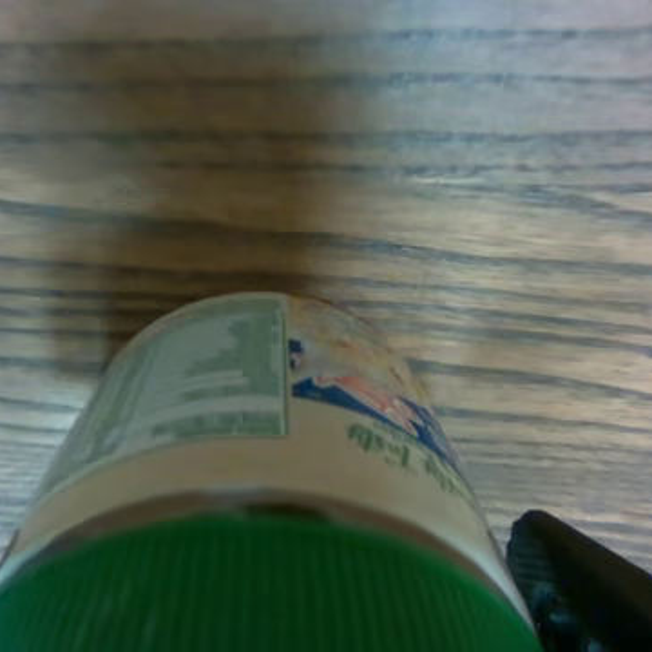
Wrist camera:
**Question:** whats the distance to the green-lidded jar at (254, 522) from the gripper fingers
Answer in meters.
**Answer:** 0.042 meters from the fingertips.

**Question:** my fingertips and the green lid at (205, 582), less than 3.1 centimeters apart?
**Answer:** No

